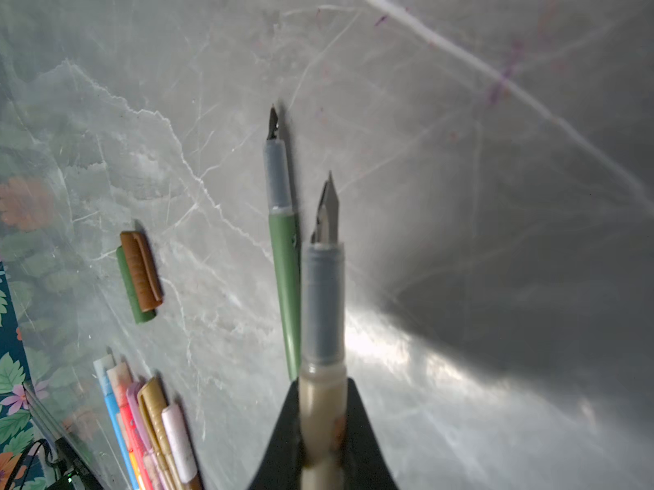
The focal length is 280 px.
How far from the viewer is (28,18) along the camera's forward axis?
242mm

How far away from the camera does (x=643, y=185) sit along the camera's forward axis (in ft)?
0.242

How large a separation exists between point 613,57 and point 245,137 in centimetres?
13.3

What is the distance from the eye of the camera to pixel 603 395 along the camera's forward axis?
0.087m

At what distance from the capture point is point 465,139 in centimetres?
9.1

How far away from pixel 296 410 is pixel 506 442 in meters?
0.082

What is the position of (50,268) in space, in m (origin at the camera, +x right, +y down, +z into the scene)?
(-0.354, 0.028, 0.341)

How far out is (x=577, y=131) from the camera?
7.8 centimetres

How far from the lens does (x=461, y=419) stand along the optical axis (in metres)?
0.111

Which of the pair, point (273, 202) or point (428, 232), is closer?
point (428, 232)

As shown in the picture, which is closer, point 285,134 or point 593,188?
point 593,188

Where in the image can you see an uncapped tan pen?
(321, 305)

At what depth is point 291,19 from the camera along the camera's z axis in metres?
0.113

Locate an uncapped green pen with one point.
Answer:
(286, 263)

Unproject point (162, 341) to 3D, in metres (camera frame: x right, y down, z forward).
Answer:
(-0.134, 0.074, 0.222)

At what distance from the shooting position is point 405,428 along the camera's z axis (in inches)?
4.87

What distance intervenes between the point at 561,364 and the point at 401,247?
60 millimetres

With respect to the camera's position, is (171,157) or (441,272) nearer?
(441,272)

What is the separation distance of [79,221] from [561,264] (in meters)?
0.365
